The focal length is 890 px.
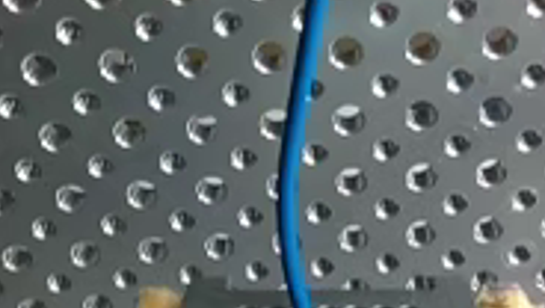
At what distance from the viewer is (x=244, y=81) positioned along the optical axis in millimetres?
237

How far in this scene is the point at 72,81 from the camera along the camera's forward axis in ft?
0.78

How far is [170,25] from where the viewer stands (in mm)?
230

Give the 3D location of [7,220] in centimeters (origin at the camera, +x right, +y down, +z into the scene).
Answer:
(-7.6, 1.9, 26.1)

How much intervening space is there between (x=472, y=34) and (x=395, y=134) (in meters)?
0.04

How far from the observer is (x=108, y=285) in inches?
10.73

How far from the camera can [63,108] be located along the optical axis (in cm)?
24.3

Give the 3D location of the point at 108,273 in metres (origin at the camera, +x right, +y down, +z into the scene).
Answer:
(-0.049, 0.036, 0.270)

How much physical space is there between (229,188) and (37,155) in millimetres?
54

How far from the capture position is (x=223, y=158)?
0.25 meters

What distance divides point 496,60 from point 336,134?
4.7 cm

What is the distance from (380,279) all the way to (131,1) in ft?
0.37

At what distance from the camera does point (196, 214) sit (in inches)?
10.22

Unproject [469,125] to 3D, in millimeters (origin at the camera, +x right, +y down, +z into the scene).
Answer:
(54, -8, 242)

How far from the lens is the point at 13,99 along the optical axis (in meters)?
0.24

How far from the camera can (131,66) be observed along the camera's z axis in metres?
0.24

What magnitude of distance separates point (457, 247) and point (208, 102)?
87 millimetres
